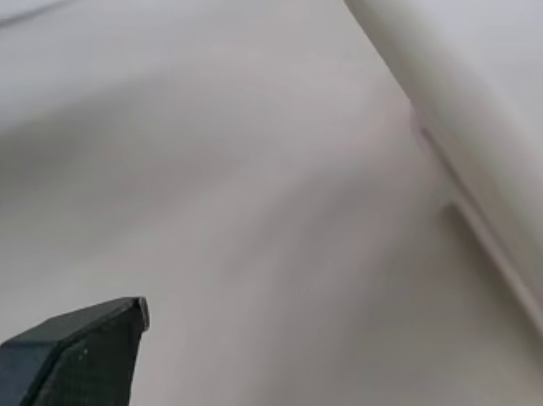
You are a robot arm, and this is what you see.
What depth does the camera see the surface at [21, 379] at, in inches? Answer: 2.8 inches
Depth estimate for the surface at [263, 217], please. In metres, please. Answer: 0.273 metres
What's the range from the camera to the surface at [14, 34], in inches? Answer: 14.8 inches
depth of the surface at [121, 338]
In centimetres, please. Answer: 9.2 centimetres
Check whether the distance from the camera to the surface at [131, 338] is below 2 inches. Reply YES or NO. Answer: NO
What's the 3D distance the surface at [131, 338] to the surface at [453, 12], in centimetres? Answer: 7.3 centimetres
